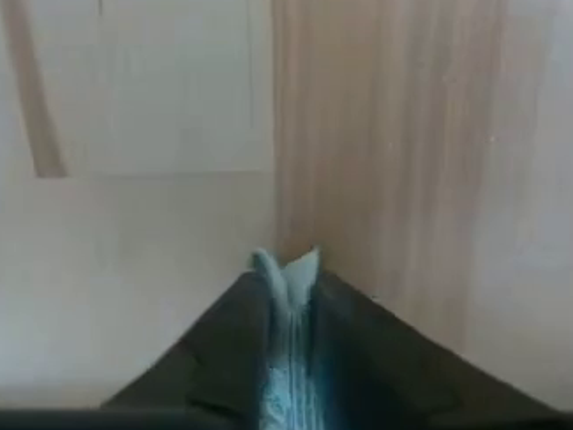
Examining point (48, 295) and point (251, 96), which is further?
point (48, 295)

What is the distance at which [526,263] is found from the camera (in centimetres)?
11.3

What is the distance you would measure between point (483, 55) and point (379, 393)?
0.184ft

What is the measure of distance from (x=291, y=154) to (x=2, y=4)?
54 mm

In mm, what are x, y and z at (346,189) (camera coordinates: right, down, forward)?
(11, -5, 105)

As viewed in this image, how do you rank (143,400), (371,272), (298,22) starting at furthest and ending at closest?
(371,272), (298,22), (143,400)

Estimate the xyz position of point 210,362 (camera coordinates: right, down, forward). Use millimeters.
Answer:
(-9, 18, 70)

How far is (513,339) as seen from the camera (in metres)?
0.122

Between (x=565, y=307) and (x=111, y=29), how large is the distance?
0.100m

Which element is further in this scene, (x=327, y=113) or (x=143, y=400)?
(x=327, y=113)

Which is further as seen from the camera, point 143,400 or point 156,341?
point 156,341

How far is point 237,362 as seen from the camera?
70 millimetres

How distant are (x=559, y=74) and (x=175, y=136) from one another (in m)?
0.064

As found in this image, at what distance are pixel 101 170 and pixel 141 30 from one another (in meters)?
0.027

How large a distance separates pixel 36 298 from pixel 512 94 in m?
0.099

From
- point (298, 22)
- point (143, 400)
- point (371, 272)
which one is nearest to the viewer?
point (143, 400)

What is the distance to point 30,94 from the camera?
96 millimetres

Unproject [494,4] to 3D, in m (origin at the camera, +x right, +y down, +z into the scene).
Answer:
(0.032, -0.032, 0.090)

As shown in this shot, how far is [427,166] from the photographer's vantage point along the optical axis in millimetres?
103

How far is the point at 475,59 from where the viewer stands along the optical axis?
0.309 feet

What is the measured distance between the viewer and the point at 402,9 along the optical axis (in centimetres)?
9.0

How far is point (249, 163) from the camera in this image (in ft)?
0.336

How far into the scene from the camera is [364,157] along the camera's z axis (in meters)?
0.102
